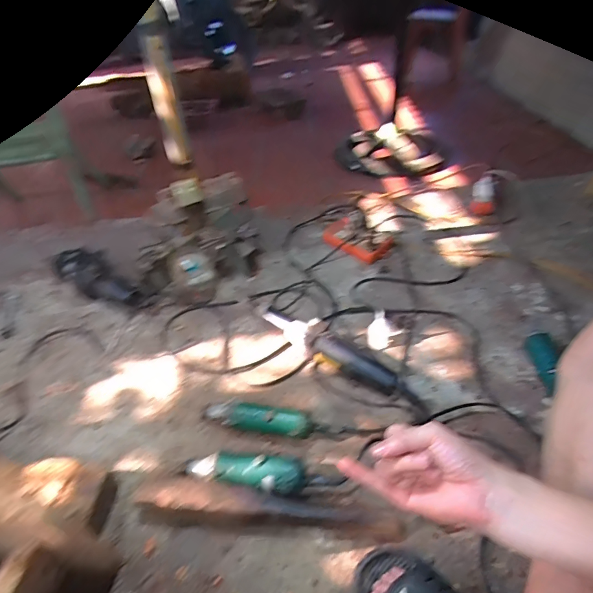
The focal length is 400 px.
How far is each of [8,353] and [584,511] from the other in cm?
105.1

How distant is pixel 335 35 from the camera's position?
238.8cm

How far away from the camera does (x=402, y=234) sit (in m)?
1.14

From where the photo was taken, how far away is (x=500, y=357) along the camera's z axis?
820 millimetres

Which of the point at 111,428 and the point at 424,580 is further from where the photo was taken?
the point at 111,428

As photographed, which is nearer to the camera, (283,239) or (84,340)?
(84,340)

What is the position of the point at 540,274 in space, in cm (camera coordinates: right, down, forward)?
(61.9, -5.7, 101.3)

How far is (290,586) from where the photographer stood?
0.55 m

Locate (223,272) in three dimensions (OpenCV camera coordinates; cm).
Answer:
(-18.8, -6.1, 102.1)

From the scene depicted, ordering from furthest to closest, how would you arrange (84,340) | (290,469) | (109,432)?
1. (84,340)
2. (109,432)
3. (290,469)

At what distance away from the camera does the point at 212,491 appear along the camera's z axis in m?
0.60

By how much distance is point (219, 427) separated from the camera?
717mm

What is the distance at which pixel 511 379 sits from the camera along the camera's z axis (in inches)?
31.20

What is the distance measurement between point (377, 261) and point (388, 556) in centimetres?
68.1

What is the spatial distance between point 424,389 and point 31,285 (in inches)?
39.17

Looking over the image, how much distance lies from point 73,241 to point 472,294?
1056 millimetres

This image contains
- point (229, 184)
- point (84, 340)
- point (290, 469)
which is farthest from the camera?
point (229, 184)

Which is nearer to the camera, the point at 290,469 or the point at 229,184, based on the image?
the point at 290,469

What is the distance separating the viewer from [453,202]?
47.73 inches

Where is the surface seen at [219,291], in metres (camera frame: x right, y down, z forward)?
(-0.193, -0.012, 0.993)

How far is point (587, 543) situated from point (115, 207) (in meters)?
1.64

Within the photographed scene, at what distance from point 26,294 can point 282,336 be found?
683mm

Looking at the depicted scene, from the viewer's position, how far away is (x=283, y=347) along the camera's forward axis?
0.83m
